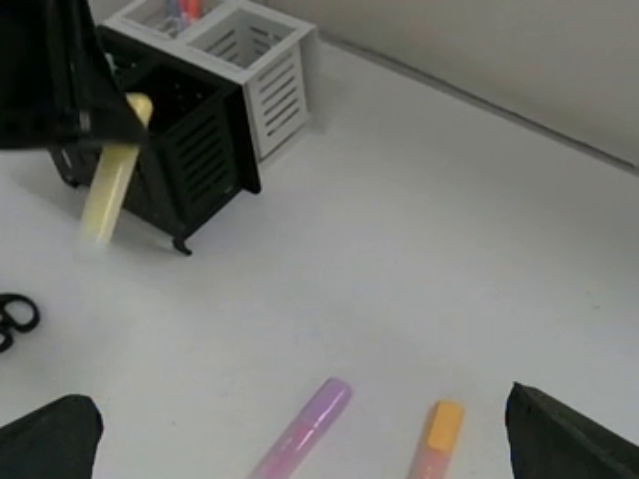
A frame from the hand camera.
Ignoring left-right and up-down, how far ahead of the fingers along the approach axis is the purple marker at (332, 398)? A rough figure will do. Looks like 0.23 m.
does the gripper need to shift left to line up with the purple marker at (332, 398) no
